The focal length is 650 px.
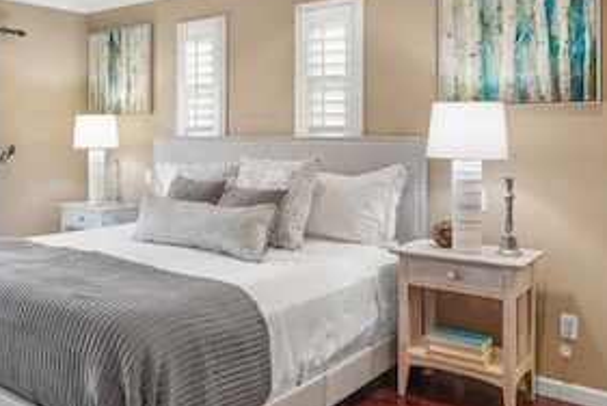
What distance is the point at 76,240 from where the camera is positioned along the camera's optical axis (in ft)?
11.6

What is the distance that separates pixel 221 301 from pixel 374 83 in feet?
7.03

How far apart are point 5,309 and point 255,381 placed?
3.31 ft

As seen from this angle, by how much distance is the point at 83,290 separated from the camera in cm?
249

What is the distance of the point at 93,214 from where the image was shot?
16.2 feet

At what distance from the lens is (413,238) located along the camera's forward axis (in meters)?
4.06

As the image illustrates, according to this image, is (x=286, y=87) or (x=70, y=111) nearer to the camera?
(x=286, y=87)

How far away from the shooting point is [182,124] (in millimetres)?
5095

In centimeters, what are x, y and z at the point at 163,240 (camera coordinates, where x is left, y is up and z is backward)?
(78, -21, -355)

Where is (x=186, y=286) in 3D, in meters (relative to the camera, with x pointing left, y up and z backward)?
(0.48, -0.33, -2.65)

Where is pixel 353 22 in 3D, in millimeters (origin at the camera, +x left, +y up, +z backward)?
(-298, 1161, -4252)

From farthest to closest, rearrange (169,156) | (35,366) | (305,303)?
(169,156), (305,303), (35,366)

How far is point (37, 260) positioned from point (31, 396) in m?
0.75

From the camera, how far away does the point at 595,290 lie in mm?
3680

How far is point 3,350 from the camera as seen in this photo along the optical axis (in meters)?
2.45

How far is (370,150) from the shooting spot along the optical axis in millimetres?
4184

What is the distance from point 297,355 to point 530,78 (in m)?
1.93

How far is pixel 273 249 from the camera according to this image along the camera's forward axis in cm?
361

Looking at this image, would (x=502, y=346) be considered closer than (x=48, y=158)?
Yes

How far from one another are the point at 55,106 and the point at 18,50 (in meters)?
0.61

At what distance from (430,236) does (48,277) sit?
2.23 metres

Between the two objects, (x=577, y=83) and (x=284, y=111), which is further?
(x=284, y=111)

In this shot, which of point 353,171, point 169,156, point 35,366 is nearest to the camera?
point 35,366
